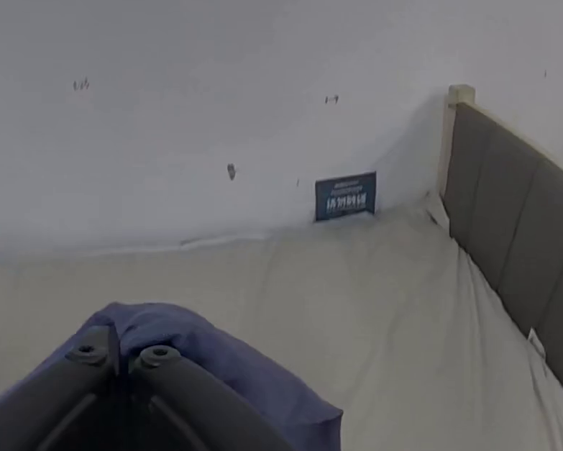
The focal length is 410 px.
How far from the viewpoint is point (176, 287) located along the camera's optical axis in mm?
932

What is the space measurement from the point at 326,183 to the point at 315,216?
10.4 cm

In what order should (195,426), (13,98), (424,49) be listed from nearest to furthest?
(195,426)
(13,98)
(424,49)

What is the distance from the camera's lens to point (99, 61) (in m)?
0.83

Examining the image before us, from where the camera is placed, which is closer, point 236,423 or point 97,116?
point 236,423

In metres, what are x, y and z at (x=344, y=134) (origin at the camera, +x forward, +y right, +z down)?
(1.055, 0.168, -0.226)

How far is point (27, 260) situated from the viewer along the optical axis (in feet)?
3.24

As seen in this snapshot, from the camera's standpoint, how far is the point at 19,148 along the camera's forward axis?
894mm

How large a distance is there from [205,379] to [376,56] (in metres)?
1.01

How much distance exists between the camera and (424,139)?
111.0cm

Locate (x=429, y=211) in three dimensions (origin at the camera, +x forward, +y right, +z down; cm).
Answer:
(112.9, 41.7, -2.4)

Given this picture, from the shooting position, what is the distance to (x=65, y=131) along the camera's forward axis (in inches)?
35.32

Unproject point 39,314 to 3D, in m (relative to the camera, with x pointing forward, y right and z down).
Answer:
(0.819, -0.536, 0.229)

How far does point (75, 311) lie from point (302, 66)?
0.78 m

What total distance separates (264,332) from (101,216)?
0.56 meters

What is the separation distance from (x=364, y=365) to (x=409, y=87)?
67.4cm

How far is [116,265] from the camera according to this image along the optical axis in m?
1.00

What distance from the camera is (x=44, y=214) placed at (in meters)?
1.01

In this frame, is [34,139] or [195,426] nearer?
[195,426]

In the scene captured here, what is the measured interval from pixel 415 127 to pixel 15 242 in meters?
1.20

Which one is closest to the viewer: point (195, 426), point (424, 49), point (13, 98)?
point (195, 426)

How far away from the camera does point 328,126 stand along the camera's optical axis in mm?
1034

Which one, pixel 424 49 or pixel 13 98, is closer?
pixel 13 98
